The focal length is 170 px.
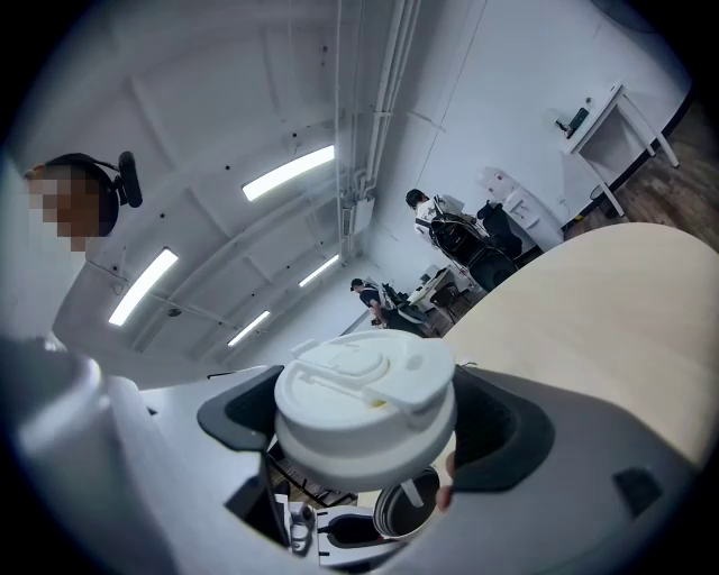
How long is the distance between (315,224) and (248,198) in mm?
2010

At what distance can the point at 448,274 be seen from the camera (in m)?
3.045

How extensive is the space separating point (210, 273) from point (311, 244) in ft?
7.218

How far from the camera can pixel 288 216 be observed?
2670mm

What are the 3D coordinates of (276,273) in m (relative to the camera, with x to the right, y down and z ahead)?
(-1.958, -0.234, 3.627)

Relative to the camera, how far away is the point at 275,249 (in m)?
3.138

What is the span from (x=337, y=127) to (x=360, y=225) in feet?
7.188

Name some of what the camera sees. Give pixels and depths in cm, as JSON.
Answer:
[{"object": "lid", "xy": [366, 410], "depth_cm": 6.8}]

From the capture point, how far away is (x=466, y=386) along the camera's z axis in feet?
0.243

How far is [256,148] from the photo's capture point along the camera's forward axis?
164.9 centimetres

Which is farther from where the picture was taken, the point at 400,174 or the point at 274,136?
the point at 400,174

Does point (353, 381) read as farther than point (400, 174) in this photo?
No

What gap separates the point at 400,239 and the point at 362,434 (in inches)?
153.20

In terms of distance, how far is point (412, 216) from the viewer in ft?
10.065

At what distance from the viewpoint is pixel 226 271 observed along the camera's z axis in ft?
7.977

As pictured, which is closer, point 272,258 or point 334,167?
point 334,167

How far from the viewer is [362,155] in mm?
2568

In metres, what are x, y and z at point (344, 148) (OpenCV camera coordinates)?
(-0.291, -2.146, 2.269)
